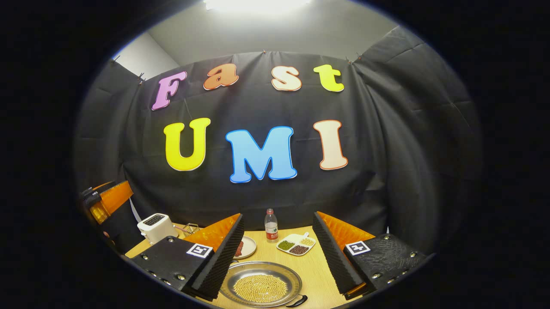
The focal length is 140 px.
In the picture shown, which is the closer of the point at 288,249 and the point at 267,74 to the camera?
the point at 288,249

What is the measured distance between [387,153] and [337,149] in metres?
0.329

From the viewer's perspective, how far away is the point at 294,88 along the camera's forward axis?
29.15 inches

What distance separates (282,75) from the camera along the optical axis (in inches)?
29.16

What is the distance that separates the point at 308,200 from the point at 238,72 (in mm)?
995

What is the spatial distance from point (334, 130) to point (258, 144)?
441 mm

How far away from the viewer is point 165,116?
63.7cm

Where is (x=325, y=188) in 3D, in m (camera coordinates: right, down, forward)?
(0.280, 0.193, 0.719)

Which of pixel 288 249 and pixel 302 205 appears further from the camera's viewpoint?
pixel 302 205

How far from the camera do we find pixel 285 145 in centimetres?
71.9

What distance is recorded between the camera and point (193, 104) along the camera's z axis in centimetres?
66.9

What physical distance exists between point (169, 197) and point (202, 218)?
0.824ft

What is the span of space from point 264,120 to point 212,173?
0.430m

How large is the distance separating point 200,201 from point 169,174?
0.260 m

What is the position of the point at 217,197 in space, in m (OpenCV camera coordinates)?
(-0.319, 0.246, 0.681)

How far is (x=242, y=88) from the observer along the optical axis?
0.710 metres

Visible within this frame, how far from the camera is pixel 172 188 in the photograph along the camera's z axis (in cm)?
62.7

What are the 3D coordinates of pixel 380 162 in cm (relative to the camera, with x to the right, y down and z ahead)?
(63.0, 3.1, 64.9)

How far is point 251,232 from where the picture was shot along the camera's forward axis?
684 millimetres

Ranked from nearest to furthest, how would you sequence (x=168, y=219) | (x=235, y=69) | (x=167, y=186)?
1. (x=168, y=219)
2. (x=167, y=186)
3. (x=235, y=69)

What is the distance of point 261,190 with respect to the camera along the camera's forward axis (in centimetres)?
70.4

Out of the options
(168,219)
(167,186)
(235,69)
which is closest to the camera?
(168,219)
